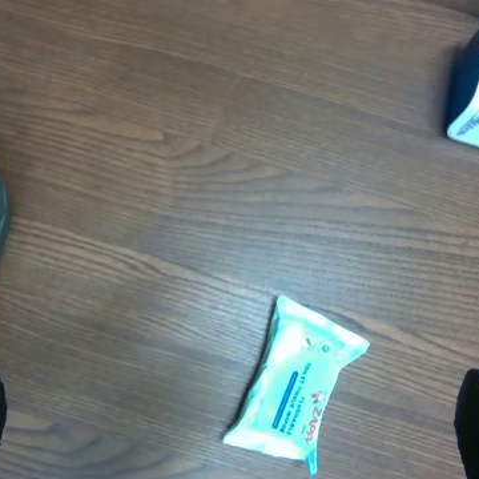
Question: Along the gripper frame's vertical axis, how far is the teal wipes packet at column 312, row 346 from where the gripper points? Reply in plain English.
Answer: The gripper's vertical error to the teal wipes packet at column 312, row 346, expressed in its own frame, is 17 centimeters down.

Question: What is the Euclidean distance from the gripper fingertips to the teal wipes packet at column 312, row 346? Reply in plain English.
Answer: The teal wipes packet at column 312, row 346 is located 29 centimeters from the end effector's fingertips.

